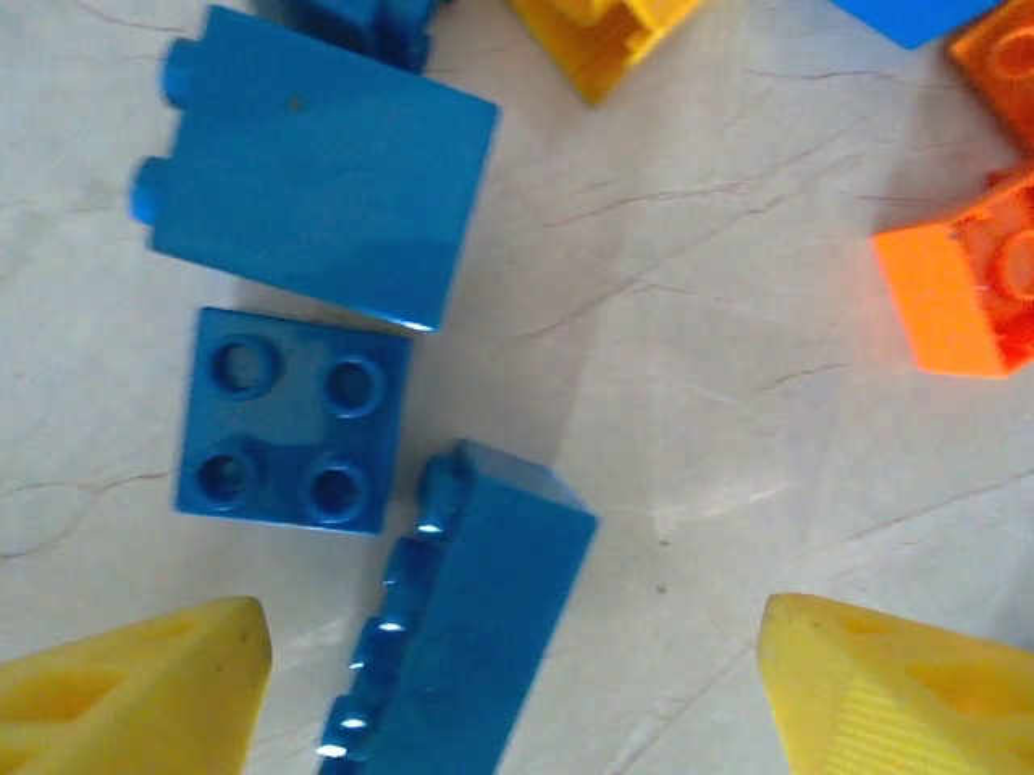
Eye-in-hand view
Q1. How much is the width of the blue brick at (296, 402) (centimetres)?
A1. 3.1 cm

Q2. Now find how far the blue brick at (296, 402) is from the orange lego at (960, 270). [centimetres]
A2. 11.7 cm

